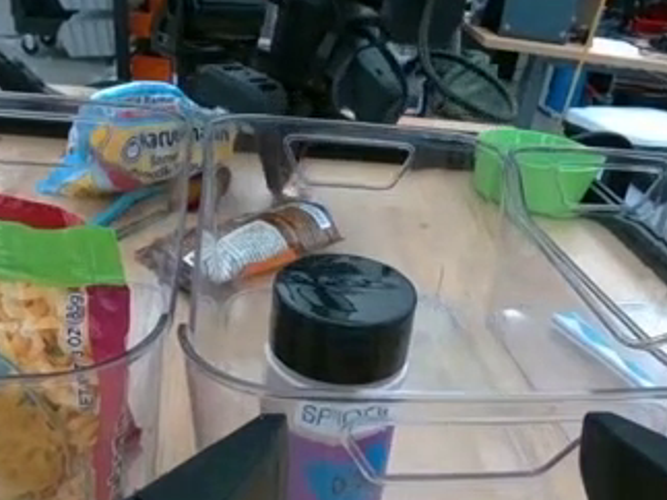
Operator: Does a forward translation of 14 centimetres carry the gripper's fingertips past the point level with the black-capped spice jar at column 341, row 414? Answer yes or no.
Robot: Yes
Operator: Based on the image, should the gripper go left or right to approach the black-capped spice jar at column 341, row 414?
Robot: left
